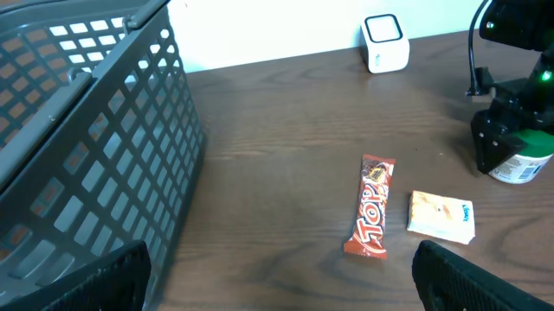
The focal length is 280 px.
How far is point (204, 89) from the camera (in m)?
0.707
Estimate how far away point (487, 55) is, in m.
0.626
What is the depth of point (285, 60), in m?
0.745
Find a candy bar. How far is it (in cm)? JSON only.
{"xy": [372, 208], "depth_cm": 39.0}
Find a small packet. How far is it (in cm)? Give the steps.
Location: (441, 216)
Edge pixels: (438, 237), (446, 196)
Apparent span = √((446 − 438)² + (237 − 196)²) = 42 px
True span ≈ 5.5 cm
Distance = focal length × true span ÷ apparent span = 280 × 5.5 ÷ 42 = 36.7 cm
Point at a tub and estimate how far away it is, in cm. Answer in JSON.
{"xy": [522, 164], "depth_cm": 36.3}
